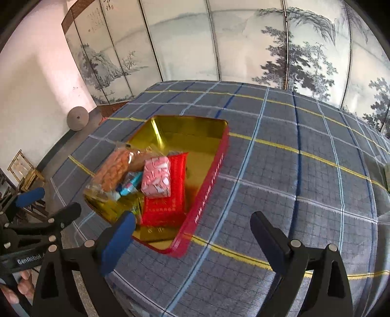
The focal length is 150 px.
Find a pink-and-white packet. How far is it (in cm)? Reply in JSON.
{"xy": [156, 180], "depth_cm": 16.5}
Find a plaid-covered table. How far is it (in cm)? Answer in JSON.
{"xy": [305, 185], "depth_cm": 19.6}
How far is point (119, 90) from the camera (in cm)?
142.3
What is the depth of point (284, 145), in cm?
26.0
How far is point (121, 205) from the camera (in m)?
0.213
